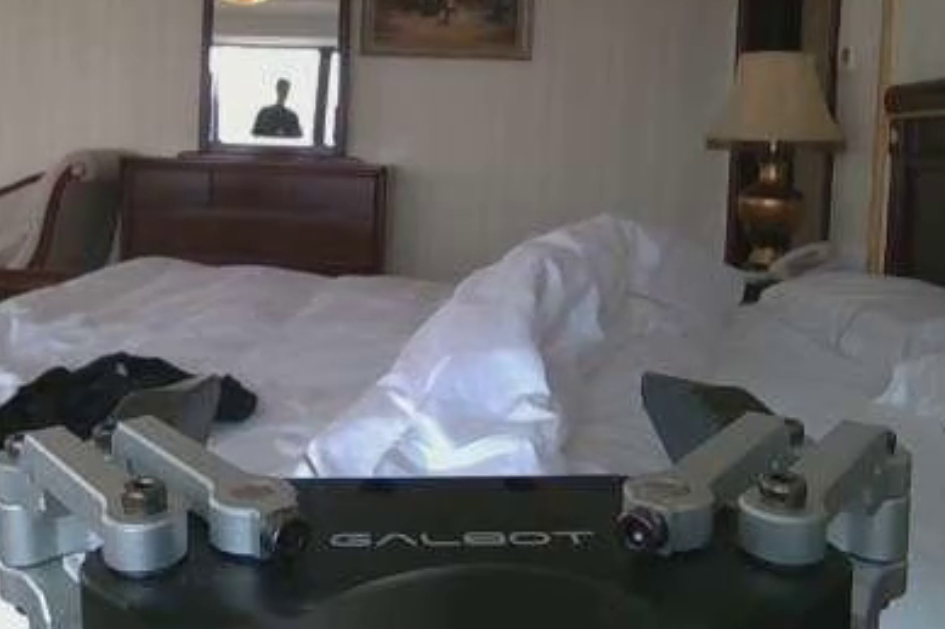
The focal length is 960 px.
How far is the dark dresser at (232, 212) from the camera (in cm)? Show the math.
Real size ≈ 112.2 cm
Opposite edges: (123, 208), (385, 218)
Size in the image = sqrt((385 - 123)^2 + (218 - 208)^2) = 262 px
Depth = focal length * real size / size in the image = 960 * 112.2 / 262 = 411.1 cm
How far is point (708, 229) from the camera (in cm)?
435.8
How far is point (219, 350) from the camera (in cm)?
158.8
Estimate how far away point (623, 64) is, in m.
4.388
